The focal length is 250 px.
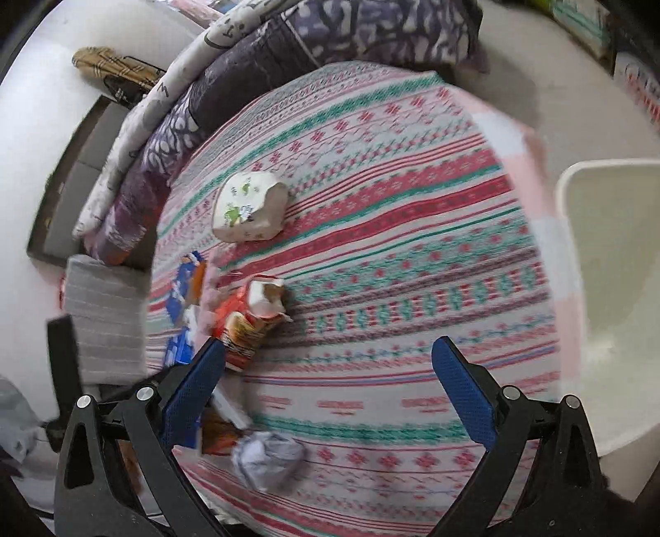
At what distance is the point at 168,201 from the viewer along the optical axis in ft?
1.520

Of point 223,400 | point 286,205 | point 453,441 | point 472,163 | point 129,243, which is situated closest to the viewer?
point 453,441

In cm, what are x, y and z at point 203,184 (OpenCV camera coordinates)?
(-20.5, -13.7, 35.5)

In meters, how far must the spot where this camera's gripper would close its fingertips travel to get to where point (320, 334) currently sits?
0.079

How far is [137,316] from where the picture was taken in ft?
3.616

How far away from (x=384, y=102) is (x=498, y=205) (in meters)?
0.163

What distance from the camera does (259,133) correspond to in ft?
1.031

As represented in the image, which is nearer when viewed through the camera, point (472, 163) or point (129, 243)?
point (472, 163)

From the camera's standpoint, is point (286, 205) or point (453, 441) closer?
point (453, 441)

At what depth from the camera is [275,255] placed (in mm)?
252

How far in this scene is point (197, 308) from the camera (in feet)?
0.804

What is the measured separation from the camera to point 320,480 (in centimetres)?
17.3

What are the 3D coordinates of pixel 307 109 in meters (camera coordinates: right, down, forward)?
(-0.030, -0.206, 0.278)

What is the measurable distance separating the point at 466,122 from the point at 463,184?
0.068 meters

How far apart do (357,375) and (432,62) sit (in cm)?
43.3

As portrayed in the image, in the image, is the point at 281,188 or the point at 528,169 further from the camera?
the point at 281,188

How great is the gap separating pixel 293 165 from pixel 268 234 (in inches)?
3.20

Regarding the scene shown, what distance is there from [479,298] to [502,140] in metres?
0.131

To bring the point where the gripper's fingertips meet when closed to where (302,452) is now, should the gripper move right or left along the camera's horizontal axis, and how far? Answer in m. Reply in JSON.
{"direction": "left", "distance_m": 0.026}

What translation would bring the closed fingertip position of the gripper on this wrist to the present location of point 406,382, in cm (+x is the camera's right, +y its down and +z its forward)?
(5.2, 4.2, 3.2)

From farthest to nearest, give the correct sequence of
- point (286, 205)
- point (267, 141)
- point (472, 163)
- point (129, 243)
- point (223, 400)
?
point (129, 243)
point (267, 141)
point (286, 205)
point (223, 400)
point (472, 163)

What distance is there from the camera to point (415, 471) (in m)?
0.137

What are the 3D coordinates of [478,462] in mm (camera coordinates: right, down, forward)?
(102, 133, 116)

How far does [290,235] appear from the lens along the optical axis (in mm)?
247

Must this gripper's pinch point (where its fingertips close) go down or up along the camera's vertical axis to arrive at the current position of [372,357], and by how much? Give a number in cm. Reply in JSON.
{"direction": "down", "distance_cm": 2.8}

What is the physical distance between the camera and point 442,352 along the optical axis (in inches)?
3.90
